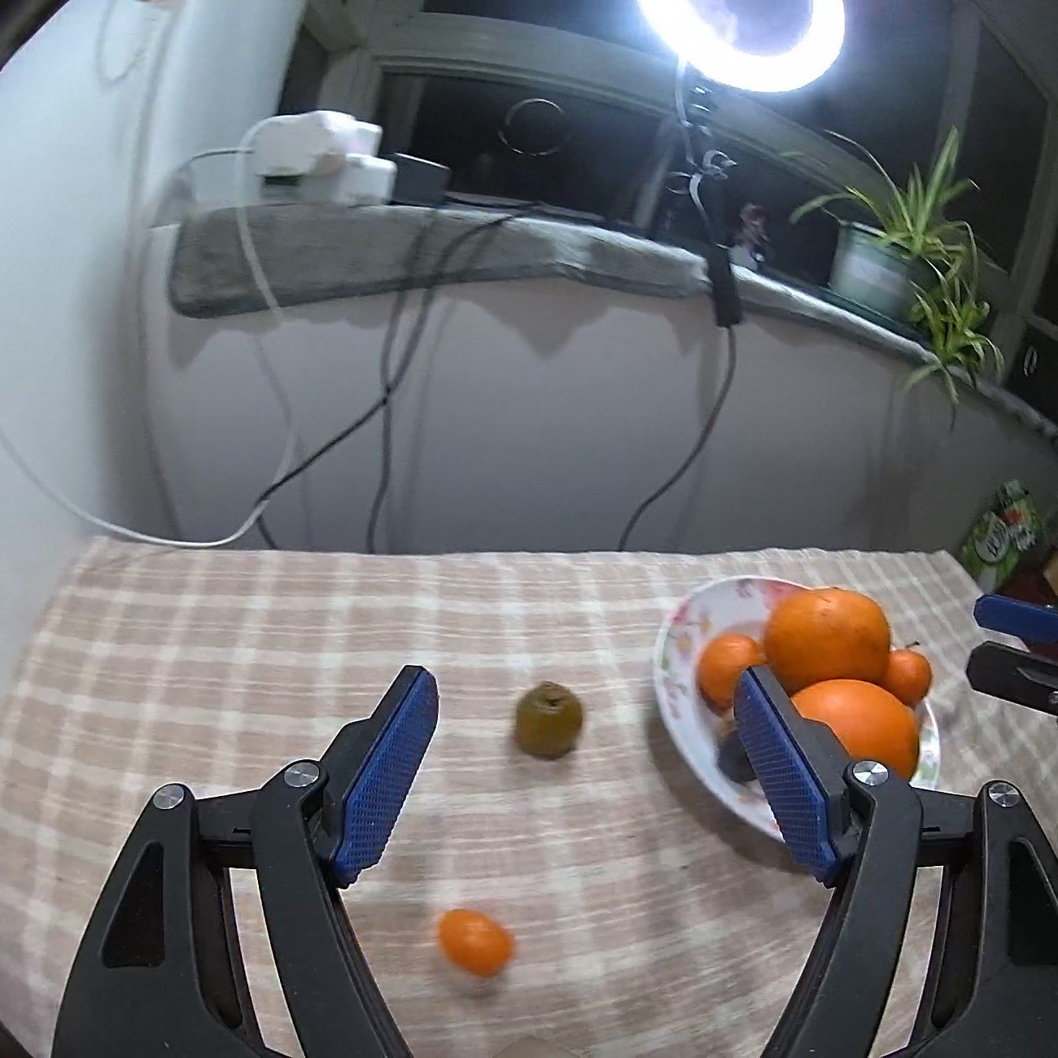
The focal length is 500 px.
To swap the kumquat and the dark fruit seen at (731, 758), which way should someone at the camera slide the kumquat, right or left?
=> right
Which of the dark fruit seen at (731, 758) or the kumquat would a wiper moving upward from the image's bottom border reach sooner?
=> the kumquat
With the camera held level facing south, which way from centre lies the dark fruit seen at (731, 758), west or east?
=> west
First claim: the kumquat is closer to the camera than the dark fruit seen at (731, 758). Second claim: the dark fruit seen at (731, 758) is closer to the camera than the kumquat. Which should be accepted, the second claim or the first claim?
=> the first claim
